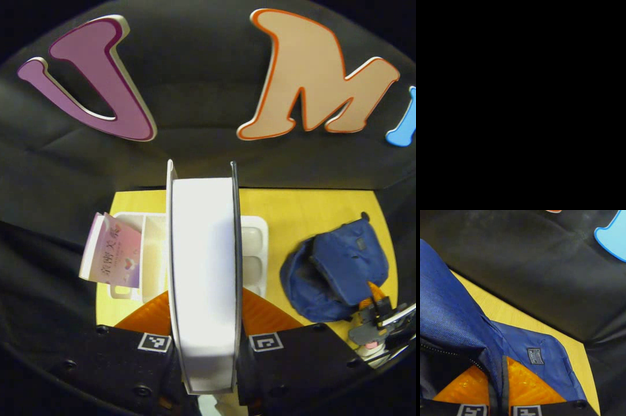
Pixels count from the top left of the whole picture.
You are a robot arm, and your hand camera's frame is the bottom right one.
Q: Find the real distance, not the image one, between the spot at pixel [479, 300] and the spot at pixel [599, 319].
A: 39.6cm
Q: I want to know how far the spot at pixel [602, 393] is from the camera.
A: 68.9cm
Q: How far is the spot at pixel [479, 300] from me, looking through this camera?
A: 45.0cm
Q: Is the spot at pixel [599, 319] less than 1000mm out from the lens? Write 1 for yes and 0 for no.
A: 1
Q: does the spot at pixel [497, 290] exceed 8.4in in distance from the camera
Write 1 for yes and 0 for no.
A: 1
